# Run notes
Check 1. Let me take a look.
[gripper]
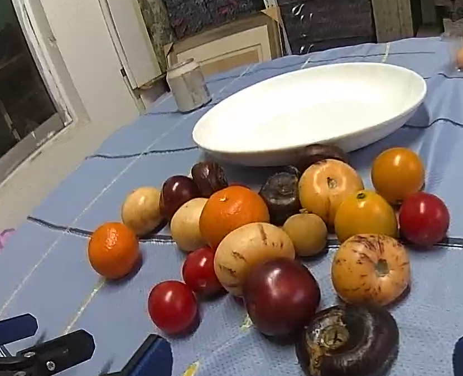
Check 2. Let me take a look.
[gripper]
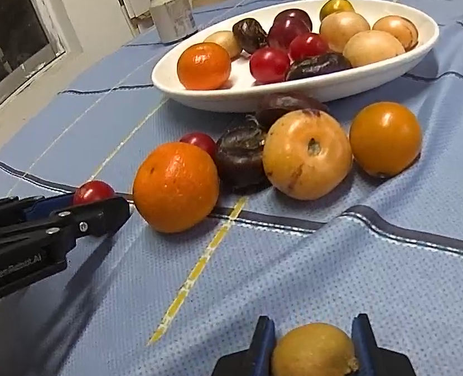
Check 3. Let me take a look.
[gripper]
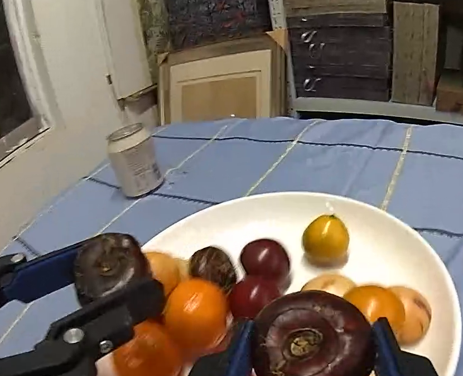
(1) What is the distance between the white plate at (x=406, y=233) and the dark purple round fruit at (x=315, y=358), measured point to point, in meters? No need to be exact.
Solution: around 0.2 metres
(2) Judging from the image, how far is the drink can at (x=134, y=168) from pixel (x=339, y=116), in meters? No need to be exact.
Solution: around 1.0 metres
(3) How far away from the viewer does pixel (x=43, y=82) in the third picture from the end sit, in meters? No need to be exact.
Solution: around 1.4 metres
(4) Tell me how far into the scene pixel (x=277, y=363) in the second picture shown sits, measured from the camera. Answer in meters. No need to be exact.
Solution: around 0.1 metres
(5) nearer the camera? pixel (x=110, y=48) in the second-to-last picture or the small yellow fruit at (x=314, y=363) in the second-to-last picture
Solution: the small yellow fruit at (x=314, y=363) in the second-to-last picture
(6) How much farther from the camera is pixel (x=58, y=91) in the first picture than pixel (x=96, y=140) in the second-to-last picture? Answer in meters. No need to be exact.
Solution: 1.1 metres
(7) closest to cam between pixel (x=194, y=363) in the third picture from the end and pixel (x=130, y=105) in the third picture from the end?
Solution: pixel (x=194, y=363) in the third picture from the end
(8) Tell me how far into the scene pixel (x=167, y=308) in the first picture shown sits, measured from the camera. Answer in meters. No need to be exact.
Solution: around 0.2 metres
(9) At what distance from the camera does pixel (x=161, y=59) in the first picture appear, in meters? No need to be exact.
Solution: around 1.7 metres
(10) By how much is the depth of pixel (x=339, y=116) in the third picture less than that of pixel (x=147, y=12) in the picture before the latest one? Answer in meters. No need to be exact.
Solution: 0.2 metres
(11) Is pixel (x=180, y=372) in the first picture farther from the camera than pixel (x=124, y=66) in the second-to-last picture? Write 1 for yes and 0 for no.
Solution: 0
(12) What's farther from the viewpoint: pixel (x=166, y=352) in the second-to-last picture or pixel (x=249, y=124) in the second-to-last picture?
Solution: pixel (x=249, y=124) in the second-to-last picture
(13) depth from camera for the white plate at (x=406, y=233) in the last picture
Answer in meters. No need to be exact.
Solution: around 0.2 metres
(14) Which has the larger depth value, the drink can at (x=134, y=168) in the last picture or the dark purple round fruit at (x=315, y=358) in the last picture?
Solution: the drink can
